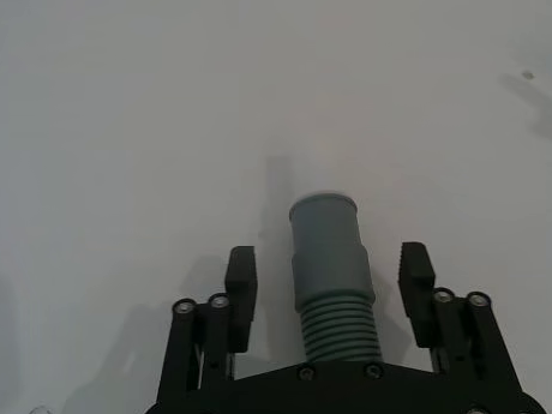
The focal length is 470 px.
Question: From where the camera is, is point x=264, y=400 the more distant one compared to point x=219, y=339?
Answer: no

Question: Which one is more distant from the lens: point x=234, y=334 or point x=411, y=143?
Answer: Probably point x=411, y=143.

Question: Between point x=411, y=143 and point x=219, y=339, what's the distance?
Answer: 122 millimetres or so.

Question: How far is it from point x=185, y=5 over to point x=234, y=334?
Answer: Looks like 178 millimetres.

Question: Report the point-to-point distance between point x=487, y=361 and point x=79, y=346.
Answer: About 132 millimetres.

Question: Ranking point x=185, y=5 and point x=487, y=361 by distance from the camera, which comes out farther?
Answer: Point x=185, y=5 is further.

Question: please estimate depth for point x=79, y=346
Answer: About 167 millimetres.

